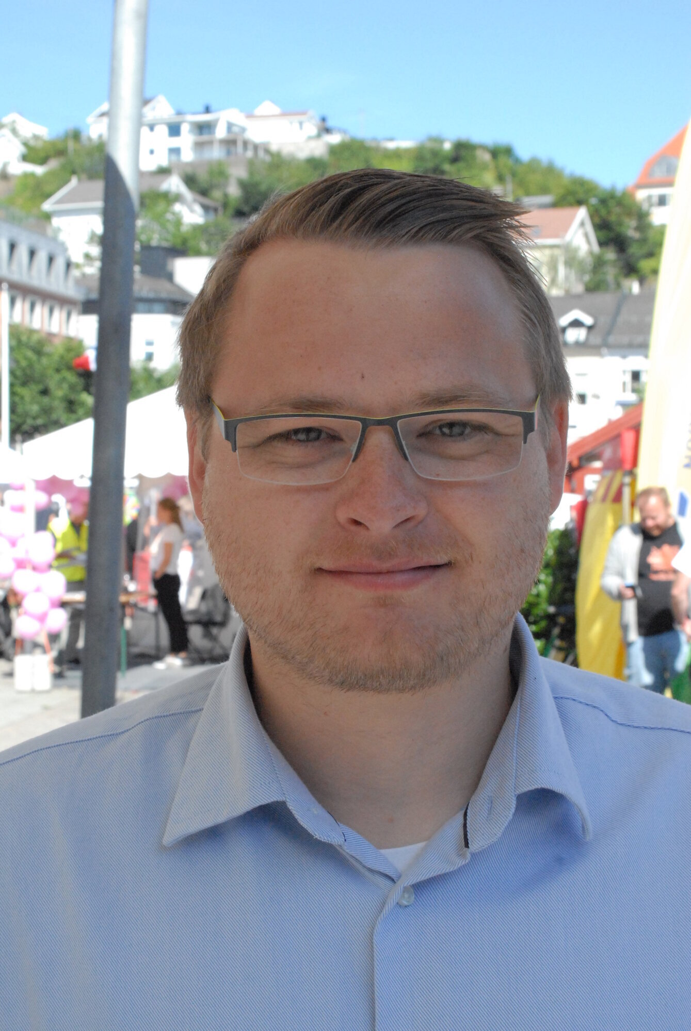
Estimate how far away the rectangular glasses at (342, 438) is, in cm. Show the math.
Endpoints: (219, 425), (536, 427)
Actual span ≈ 15.0 cm
Span in the image = √((536 - 219)² + (427 - 425)²) = 317 px
Focal length ≈ 1720 px
Depth = focal length × actual span / span in the image = 1720 × 15.0 / 317 = 81.4 cm
